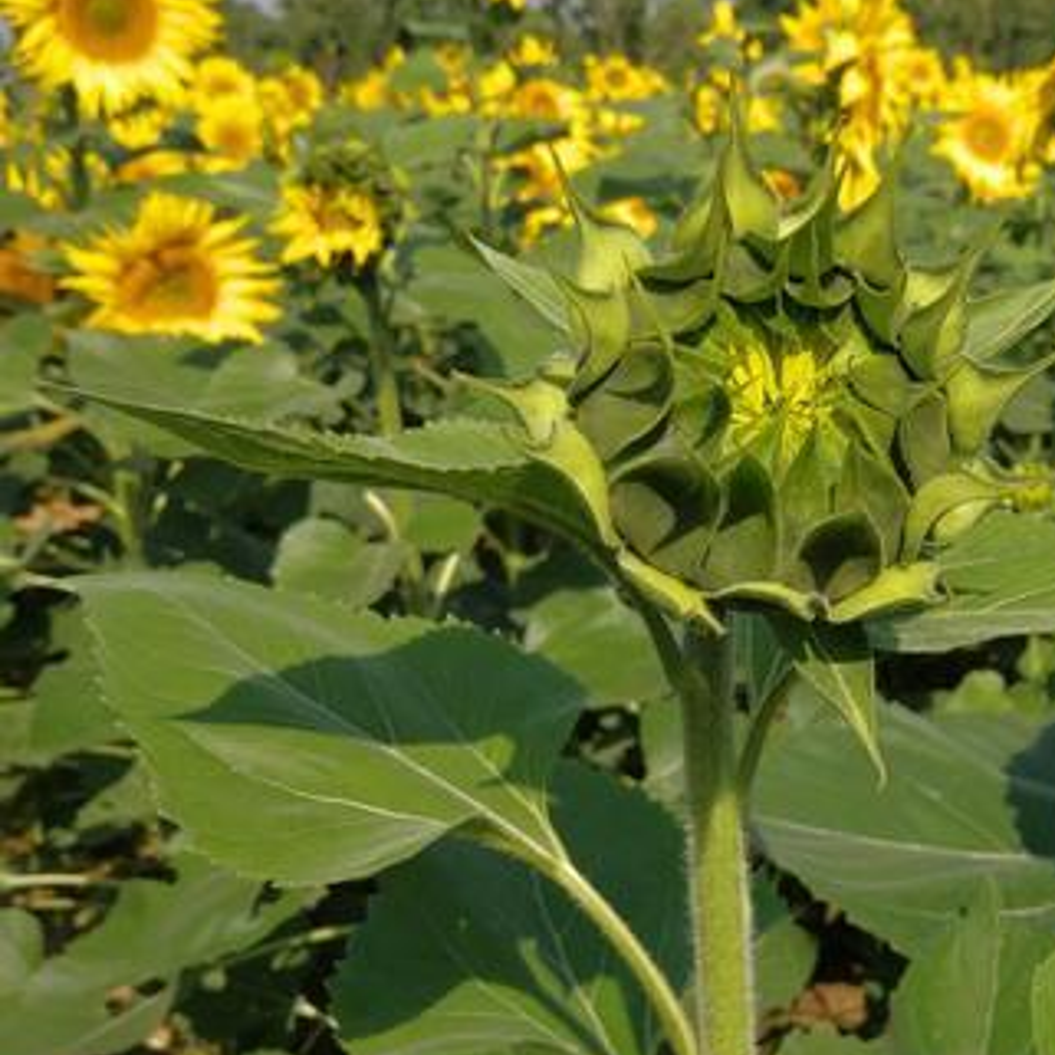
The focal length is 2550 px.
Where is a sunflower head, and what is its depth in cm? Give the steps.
Position in the image: (773, 405)
Opposite edges: (570, 333), (1010, 484)
Size in pixels = sqrt((1010 - 570)**2 + (484 - 333)**2) = 465 px
Physical size ~ 10.0 cm
Depth = focal length * physical size / size in pixels = 2550 * 10.0 / 465 = 54.8 cm
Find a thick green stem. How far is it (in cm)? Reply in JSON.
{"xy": [721, 908], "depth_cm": 62.6}
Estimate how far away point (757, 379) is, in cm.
55.2
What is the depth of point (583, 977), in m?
0.755
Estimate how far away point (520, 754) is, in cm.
68.1
